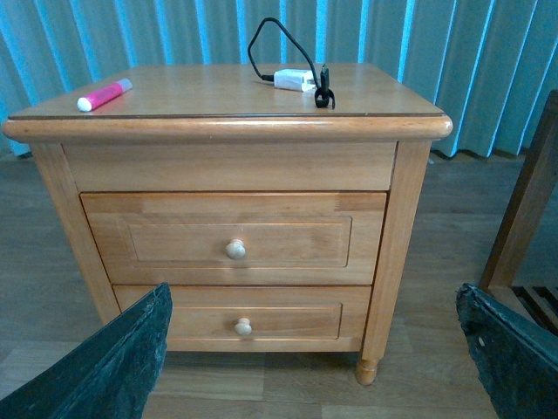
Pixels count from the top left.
Between pixel (105, 393) and the drawer located at (234, 236), the lens is nearest to pixel (105, 393).
The camera is separated from pixel (243, 225) by 43.6 cm.
Measured from the camera, pixel (425, 125) is 35.7 cm away.
The camera is separated from pixel (303, 384) by 63.6 cm.
From pixel (425, 125) to the drawer located at (234, 236) it is 25.8 cm.
